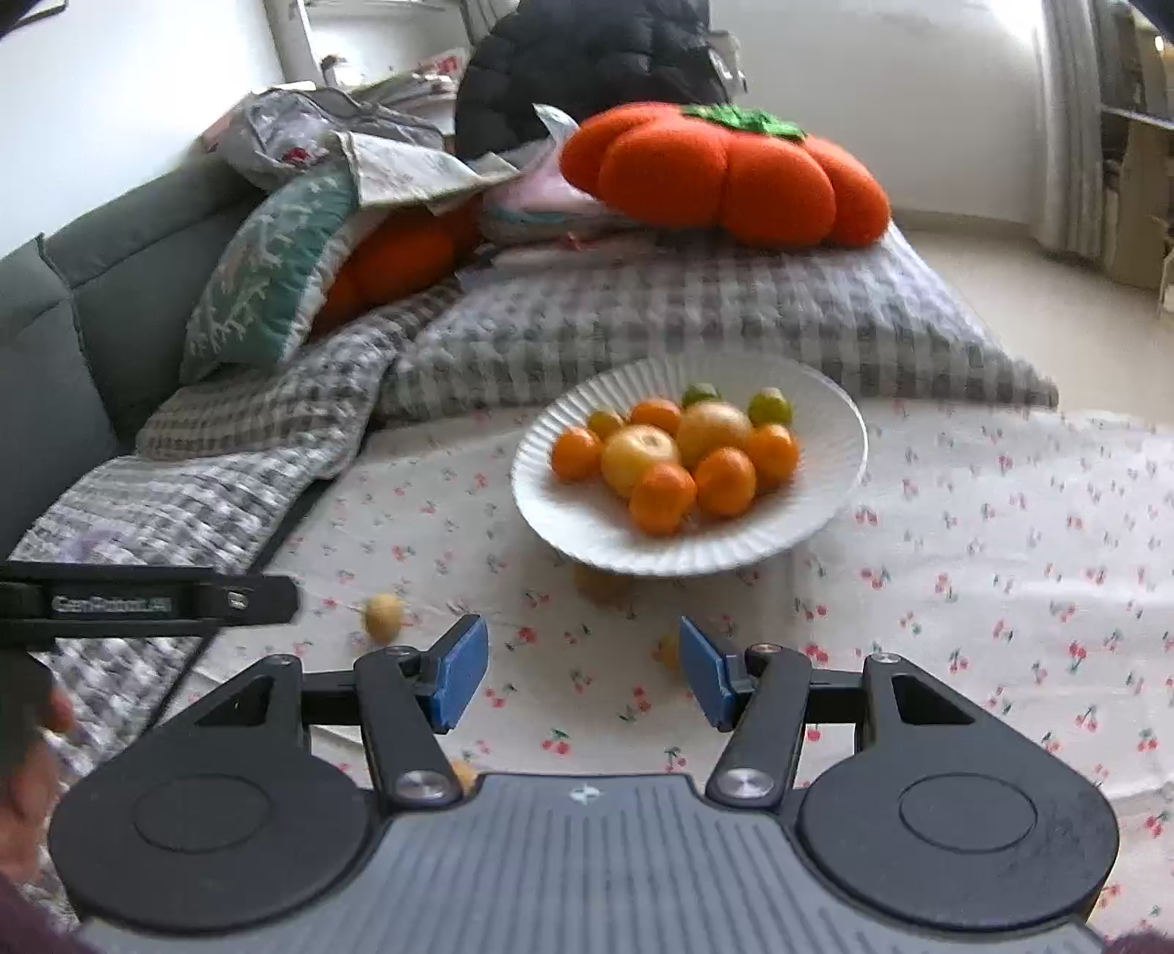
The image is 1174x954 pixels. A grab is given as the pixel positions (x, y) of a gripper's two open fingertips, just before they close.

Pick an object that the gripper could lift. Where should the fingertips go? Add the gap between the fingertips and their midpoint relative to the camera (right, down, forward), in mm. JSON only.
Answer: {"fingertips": [[357, 646], [419, 599]], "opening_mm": 49, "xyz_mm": [-117, 75, 309]}

